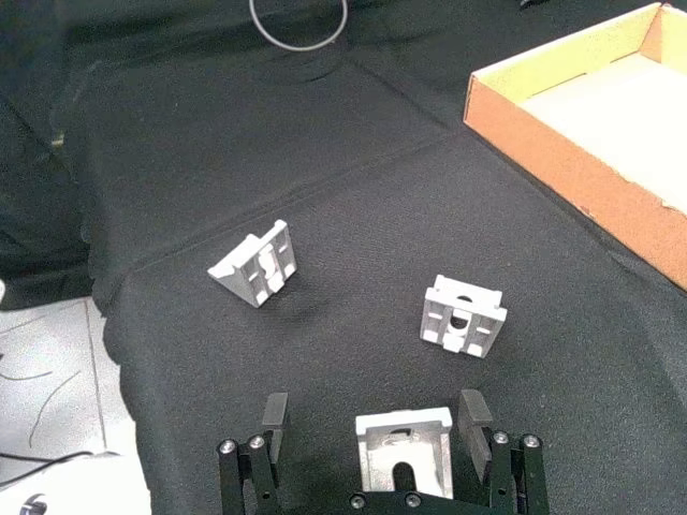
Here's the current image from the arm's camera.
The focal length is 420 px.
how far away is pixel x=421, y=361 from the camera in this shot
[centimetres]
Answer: 21.2
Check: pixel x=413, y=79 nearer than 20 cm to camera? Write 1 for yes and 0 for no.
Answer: 0
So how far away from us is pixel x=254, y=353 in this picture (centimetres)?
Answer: 22.0
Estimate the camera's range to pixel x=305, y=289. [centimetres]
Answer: 24.3
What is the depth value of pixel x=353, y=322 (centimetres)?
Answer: 22.8
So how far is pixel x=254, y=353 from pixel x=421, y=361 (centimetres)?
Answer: 8.6
